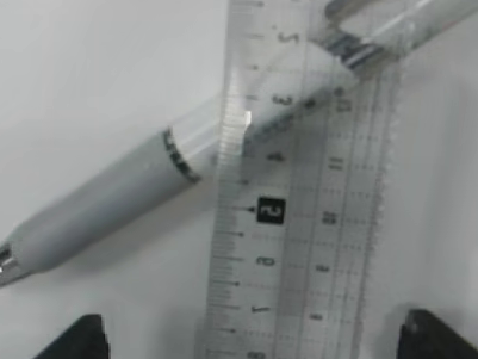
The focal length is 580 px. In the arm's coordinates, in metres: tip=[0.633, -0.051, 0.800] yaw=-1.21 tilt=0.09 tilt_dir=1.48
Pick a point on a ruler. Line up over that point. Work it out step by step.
Ruler: at (291, 241)
Where the gripper would land: (250, 328)
Offset right in the image ≈ 0.007 m
Offset up in the image ≈ 0.022 m
Image right, in the arm's axes = (cos(yaw), sin(yaw)) = (cos(-1.21), sin(-1.21)) = (0.353, -0.936)
Image up, in the arm's axes = (-sin(yaw), cos(yaw)) = (0.936, 0.353)
Move = offset right · image right + offset up · image up = 0.007 · (0.353, -0.936) + 0.022 · (0.936, 0.353) = (0.023, 0.001) m
Goal = tip + move = (0.633, -0.051) + (0.023, 0.001) = (0.656, -0.050) m
Distance to move = √(0.023² + 0.001²) = 0.023 m
Lined up before moving (within 0.02 m)? 0.023 ≥ 0.02, so no
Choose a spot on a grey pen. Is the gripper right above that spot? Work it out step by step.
Grey pen: at (110, 199)
Where the gripper would land: (250, 328)
Offset right in the image ≈ -0.027 m
Offset up in the image ≈ 0.028 m
Image right, in the arm's axes = (cos(yaw), sin(yaw)) = (cos(-1.21), sin(-1.21)) = (0.353, -0.936)
Image up, in the arm's axes = (-sin(yaw), cos(yaw)) = (0.936, 0.353)
Move = offset right · image right + offset up · image up = -0.027 · (0.353, -0.936) + 0.028 · (0.936, 0.353) = (0.017, 0.035) m
Goal = tip + move = (0.633, -0.051) + (0.017, 0.035) = (0.650, -0.016) m
Distance to move = √(0.017² + 0.035²) = 0.039 m
Lined up (within 0.02 m)? 0.039 ≥ 0.02, so no
